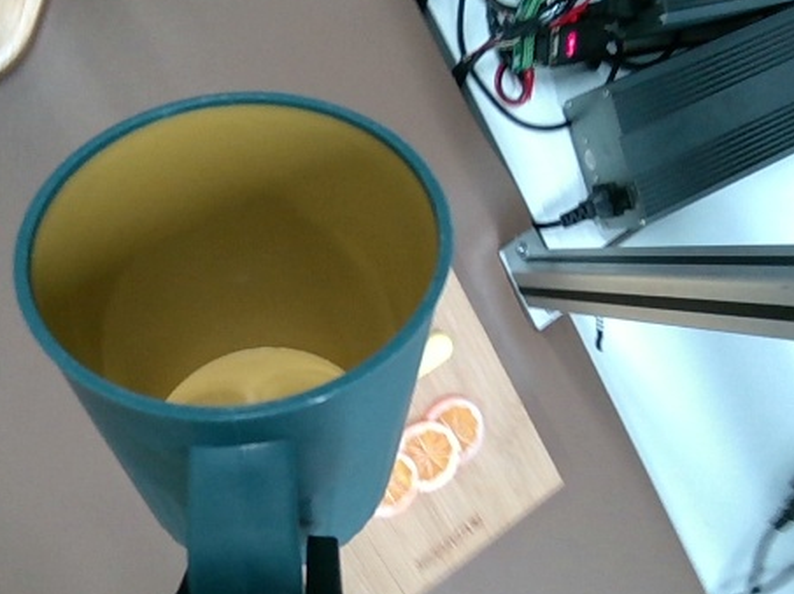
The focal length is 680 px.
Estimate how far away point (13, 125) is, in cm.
46.0
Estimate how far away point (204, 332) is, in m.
0.200
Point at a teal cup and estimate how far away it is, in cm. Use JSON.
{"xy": [230, 263], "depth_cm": 18.1}
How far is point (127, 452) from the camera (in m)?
0.127
